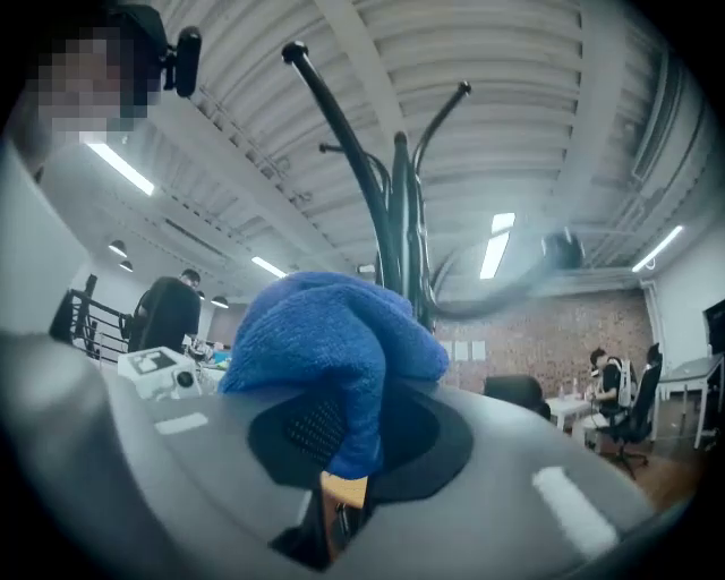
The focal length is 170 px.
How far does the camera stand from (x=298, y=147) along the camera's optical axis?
1336 millimetres

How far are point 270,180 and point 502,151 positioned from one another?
8.153ft

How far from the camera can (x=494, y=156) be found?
114.8 centimetres

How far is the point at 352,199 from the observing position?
193.9 centimetres

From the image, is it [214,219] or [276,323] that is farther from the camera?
[214,219]

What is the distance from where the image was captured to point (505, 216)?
110.4cm

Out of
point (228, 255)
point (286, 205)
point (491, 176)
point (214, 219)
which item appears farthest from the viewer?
point (228, 255)

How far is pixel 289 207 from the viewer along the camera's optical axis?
2.009 meters

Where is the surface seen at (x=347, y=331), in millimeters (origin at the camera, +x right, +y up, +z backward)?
(-8, -19, -74)

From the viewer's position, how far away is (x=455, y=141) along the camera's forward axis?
1.127 metres

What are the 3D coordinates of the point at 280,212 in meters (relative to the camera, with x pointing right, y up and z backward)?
(-1.058, 0.930, -1.893)

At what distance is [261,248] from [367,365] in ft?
12.645

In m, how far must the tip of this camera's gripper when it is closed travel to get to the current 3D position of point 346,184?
2.034

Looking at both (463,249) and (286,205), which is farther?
(463,249)

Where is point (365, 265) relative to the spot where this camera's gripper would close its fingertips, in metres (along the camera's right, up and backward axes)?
(-0.001, 0.481, -3.231)

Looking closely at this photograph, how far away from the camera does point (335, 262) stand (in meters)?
3.002

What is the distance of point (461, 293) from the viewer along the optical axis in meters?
2.891

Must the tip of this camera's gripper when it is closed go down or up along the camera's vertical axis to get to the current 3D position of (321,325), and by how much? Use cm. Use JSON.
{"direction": "up", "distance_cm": 3.7}

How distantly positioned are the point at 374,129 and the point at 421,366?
5.780 ft

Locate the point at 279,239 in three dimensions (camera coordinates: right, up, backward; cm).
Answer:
(-155.8, 86.2, -283.1)

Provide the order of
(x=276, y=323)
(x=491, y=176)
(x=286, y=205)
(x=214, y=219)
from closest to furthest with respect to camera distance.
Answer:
(x=276, y=323) → (x=491, y=176) → (x=286, y=205) → (x=214, y=219)

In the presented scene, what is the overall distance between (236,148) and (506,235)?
2.847 metres

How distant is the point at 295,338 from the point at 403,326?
0.166ft

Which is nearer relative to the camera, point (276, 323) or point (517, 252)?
point (276, 323)

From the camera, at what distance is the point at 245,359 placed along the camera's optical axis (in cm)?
6.2

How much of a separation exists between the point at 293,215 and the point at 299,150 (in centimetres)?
89.0

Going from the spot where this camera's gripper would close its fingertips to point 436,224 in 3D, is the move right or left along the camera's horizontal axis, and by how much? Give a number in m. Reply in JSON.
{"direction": "right", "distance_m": 0.966}
